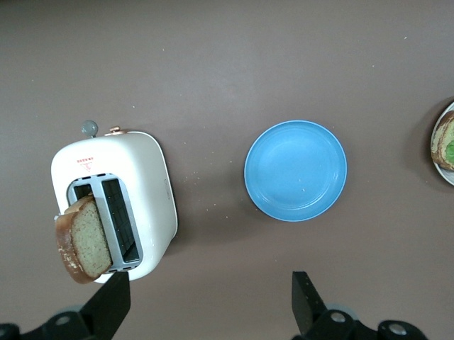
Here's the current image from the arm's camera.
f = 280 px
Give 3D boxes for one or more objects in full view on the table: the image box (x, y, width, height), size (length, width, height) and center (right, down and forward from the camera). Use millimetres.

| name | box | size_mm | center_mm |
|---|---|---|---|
| blue plate | [244, 120, 103, 102] | [194, 194, 18] | [134, 3, 544] |

